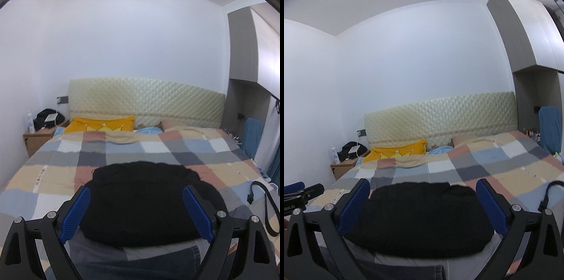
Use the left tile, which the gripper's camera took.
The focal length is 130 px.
- the wooden nightstand at <38, 139> range from camera: 100.0 centimetres
- spatial distance the black garment at <139, 198> to the quilted headboard at <145, 103>: 106.9 centimetres
- depth at point <177, 185>: 39.9 centimetres
- the quilted headboard at <145, 103> minus the checked bedspread at <52, 183> depth: 76.3 centimetres
- the yellow pillow at <102, 125> distance from lens: 112.5 centimetres
- point <210, 197> depth value: 38.5 centimetres
- the black garment at <139, 198> depth estimate: 34.2 centimetres
